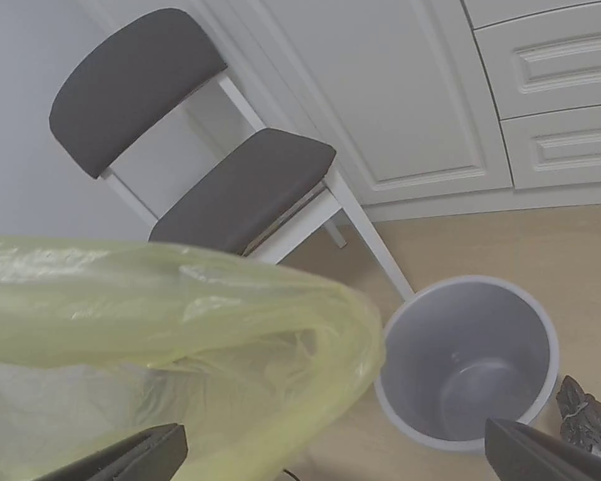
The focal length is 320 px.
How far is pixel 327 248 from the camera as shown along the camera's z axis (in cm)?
102.7

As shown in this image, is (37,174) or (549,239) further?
(37,174)

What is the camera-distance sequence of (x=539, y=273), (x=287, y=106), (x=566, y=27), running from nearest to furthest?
(x=566, y=27) → (x=539, y=273) → (x=287, y=106)

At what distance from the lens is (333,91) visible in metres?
0.666

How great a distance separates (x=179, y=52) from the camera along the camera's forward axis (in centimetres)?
61.6

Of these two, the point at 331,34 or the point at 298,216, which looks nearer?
the point at 298,216

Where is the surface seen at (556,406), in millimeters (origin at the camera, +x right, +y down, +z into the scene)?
(414, 265, 394)

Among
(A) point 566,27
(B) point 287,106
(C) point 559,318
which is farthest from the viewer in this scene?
(B) point 287,106

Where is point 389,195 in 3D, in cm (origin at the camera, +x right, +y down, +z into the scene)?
(23.6, -12.0, 84.2)

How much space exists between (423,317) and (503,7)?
0.501 meters

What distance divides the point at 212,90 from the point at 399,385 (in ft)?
2.570

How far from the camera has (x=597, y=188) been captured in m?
0.531

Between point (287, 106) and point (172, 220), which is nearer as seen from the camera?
point (172, 220)

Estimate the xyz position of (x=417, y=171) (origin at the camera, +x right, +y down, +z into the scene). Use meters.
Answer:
(0.277, -0.168, 0.741)

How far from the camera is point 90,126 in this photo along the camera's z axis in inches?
24.09

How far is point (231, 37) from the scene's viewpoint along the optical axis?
650mm

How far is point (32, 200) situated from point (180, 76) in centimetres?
57.4

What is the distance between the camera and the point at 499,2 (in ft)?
1.272

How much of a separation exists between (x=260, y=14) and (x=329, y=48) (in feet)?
0.512

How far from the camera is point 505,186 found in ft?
2.133

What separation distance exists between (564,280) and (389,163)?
1.541 feet

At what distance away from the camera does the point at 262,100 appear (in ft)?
2.504

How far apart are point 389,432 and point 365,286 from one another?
1.243 ft
